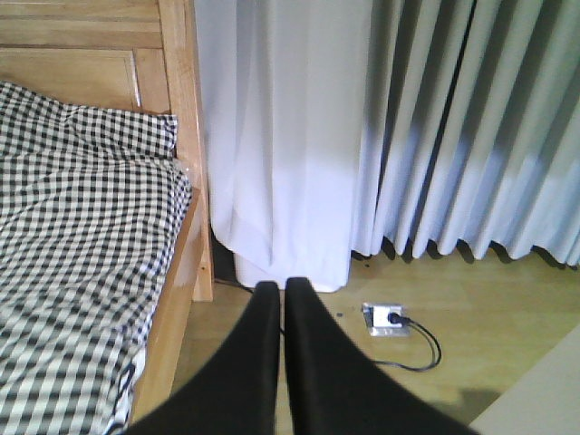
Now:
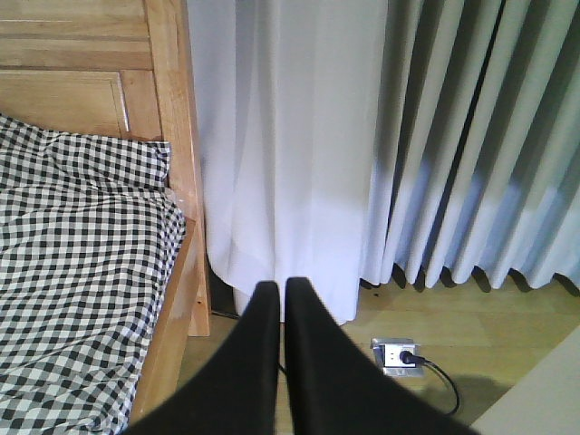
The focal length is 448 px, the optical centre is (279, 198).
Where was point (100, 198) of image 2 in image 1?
[116, 162]
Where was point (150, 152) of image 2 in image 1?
[160, 124]
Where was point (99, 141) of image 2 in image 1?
[114, 114]
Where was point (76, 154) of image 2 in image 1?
[94, 125]
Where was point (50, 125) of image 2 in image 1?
[69, 99]
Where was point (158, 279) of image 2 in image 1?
[169, 230]
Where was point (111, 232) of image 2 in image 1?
[126, 191]
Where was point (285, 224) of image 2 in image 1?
[281, 193]
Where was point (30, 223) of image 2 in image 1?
[56, 181]
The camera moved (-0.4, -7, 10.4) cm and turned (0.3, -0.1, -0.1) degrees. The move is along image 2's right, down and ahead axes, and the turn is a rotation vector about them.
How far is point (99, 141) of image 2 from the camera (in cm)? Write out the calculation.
In image 1: (114, 114)
Lens distortion: small
With the camera's turn undone = (114, 114) rotated by (-0.3, 0.1, 0.1) degrees = (115, 116)
Shift in y = 116 - 141 = -25 px
Pixels from centre = 116 - 198 = -82 px
Depth = (focal length * move down - pixels from centre * move ahead) / shift = (448 * (-7) - (-82) * 10.4) / (-25) = (-3136 - (-852.8)) / (-25) = -2283.2 / (-25) = 91.3 cm
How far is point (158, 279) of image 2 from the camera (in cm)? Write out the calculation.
In image 1: (169, 230)
Lens distortion: small
With the camera's turn undone = (169, 230) rotated by (-0.3, 0.1, 0.1) degrees = (170, 232)
Shift in y = 232 - 279 = -47 px
Pixels from centre = 232 - 198 = 34 px
Depth = (focal length * move down - pixels from centre * move ahead) / shift = (448 * (-7) - 34 * 10.4) / (-47) = (-3136 - 353.6) / (-47) = -3489.6 / (-47) = 74.2 cm
